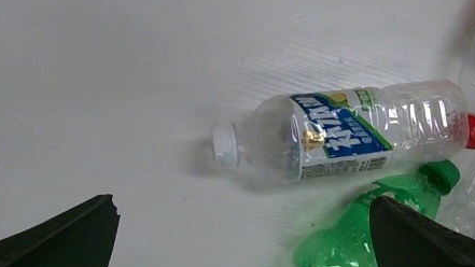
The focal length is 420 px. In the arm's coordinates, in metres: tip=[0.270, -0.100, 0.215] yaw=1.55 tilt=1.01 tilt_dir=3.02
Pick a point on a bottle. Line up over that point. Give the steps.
Bottle: at (316, 135)
Going straight down, the gripper lands at: (214, 204)
Gap right in the image ≈ 0.067 m
Gap up in the image ≈ 0.048 m
Image right, in the arm's axes = (cos(yaw), sin(yaw)) = (cos(1.55), sin(1.55)) = (0.021, 1.000)
Image up, in the arm's axes = (-sin(yaw), cos(yaw)) = (-1.000, 0.021)
Move = gap right · image right + gap up · image up = 0.067 · (0.021, 1.000) + 0.048 · (-1.000, 0.021) = (-0.047, 0.068) m
New position = tip + move = (0.270, -0.100) + (-0.047, 0.068) = (0.223, -0.032) m
Distance to move = √((-0.047)² + 0.068²) = 0.083 m
Lined up already (within 0.02 m)? 0.083 ≥ 0.02, so no
